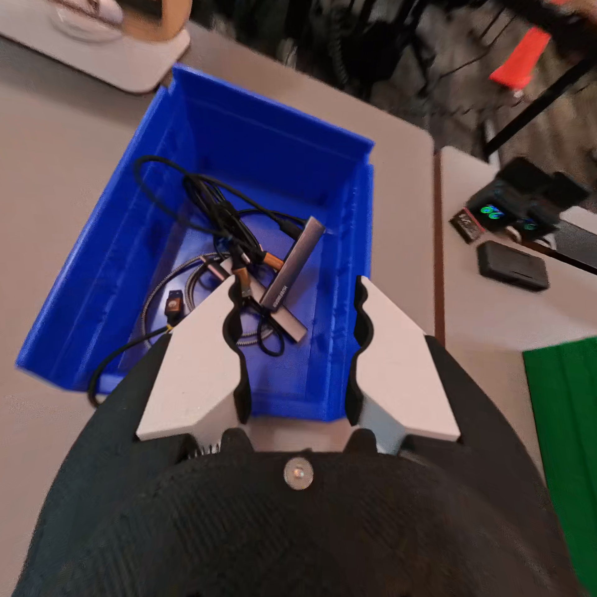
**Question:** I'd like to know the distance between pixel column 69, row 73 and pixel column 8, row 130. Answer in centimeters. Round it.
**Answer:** 11 cm

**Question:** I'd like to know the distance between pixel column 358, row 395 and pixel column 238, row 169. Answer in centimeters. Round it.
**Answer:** 33 cm

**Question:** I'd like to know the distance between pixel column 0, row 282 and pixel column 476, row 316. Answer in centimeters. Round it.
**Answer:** 57 cm

